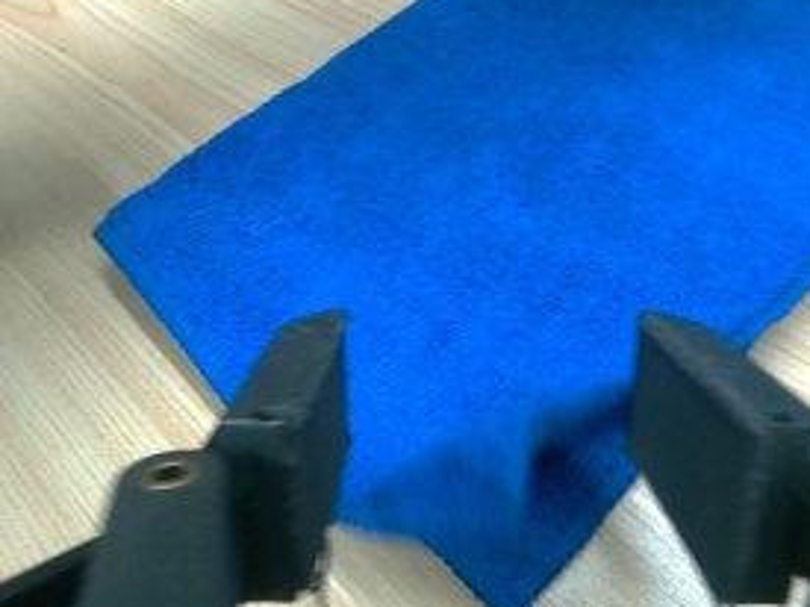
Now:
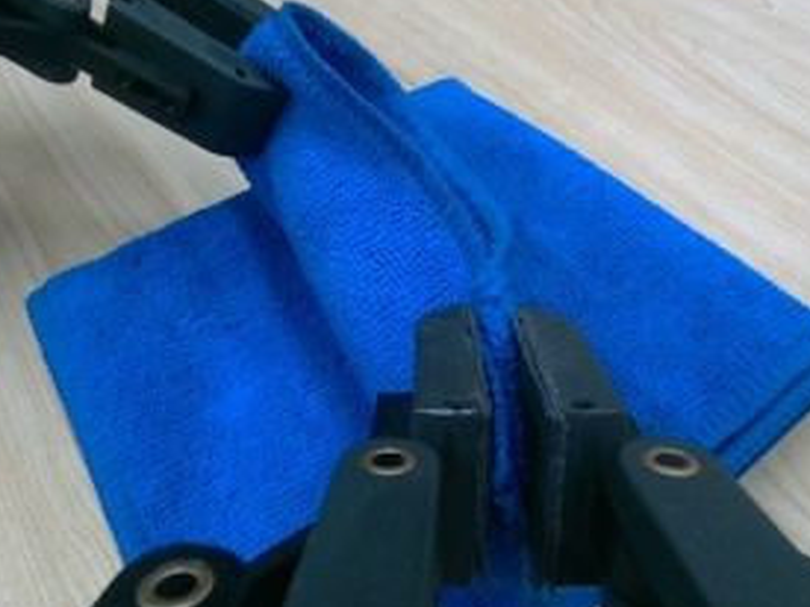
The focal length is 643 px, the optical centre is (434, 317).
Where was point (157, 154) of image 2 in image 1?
[267, 40]
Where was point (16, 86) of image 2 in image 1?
[92, 6]
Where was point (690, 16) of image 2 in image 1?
out of view
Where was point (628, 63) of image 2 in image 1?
out of view
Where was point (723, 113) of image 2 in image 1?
out of view
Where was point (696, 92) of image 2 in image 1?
out of view
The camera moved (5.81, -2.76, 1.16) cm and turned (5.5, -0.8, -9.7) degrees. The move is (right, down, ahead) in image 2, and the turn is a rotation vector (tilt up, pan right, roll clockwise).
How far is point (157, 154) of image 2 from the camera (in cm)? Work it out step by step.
Same point in image 1: (267, 40)
Lens distortion: small
Corrected for the turn = (267, 40) rotated by (-5.5, 0.8, 9.7) degrees = (324, 89)
Parallax in x = 324 − 157 = 167 px
Pixels from centre = 324 − 434 = -110 px
Depth = (focal length × move right − pixels from centre × move ahead) ÷ parallax = (643 × 5.81 − (-110) × 1.16) ÷ 167 = (3735.83 − (-127.6)) ÷ 167 = 3863.43 ÷ 167 = 23.1 cm
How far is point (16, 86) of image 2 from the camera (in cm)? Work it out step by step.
Same point in image 1: (92, 6)
Lens distortion: small
Corrected for the turn = (92, 6) rotated by (-5.5, 0.8, 9.7) degrees = (167, 32)
Parallax in x = 167 − 16 = 151 px
Pixels from centre = 167 − 434 = -267 px
Depth = (focal length × move right − pixels from centre × move ahead) ÷ parallax = (643 × 5.81 − (-267) × 1.16) ÷ 151 = (3735.83 − (-309.72)) ÷ 151 = 4045.55 ÷ 151 = 26.8 cm
